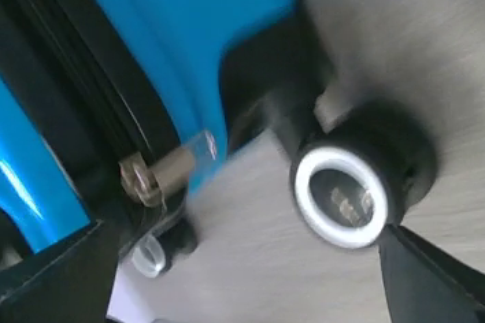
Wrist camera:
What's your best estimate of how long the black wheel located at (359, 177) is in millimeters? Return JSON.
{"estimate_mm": 70}
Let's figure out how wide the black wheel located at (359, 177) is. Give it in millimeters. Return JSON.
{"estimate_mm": 46}
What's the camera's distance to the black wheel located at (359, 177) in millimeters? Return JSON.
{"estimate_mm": 219}
